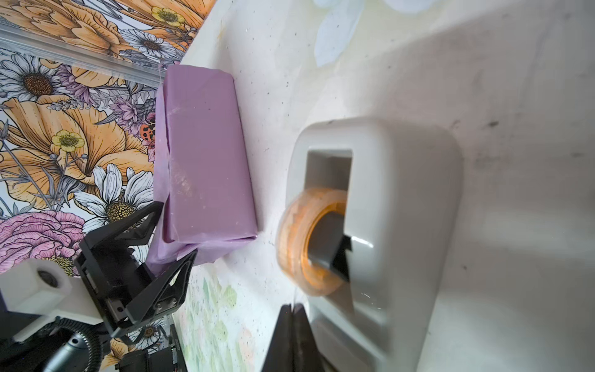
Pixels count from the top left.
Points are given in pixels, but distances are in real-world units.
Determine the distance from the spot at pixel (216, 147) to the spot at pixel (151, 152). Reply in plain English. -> I get 69.1 centimeters.
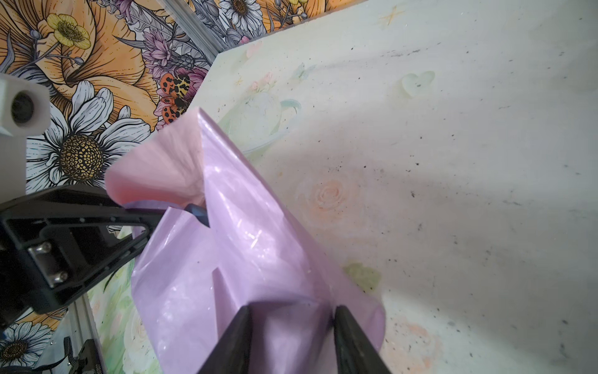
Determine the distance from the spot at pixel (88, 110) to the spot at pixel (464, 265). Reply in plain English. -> I get 75.3 centimeters.
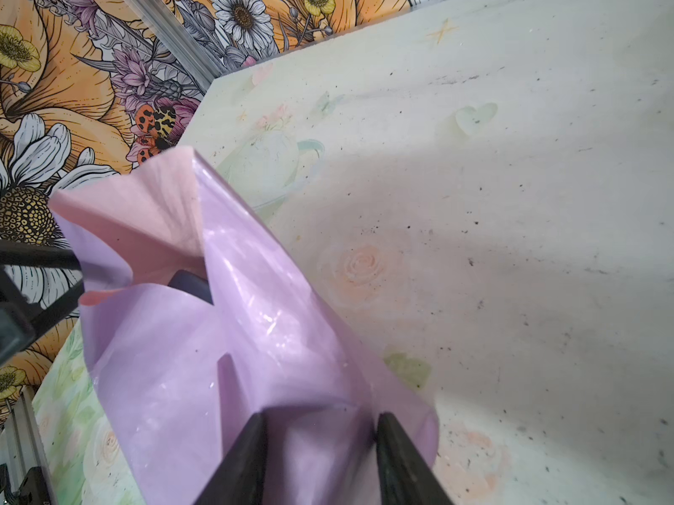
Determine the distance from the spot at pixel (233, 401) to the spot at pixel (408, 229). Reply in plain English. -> I get 19.1 centimeters.
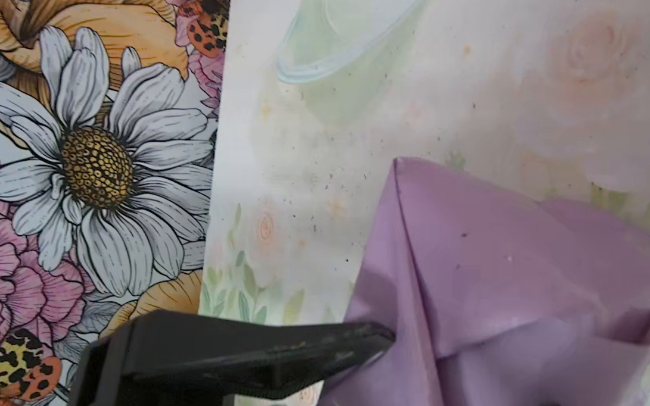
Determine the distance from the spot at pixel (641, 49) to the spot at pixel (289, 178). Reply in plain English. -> I get 34.6 centimeters.
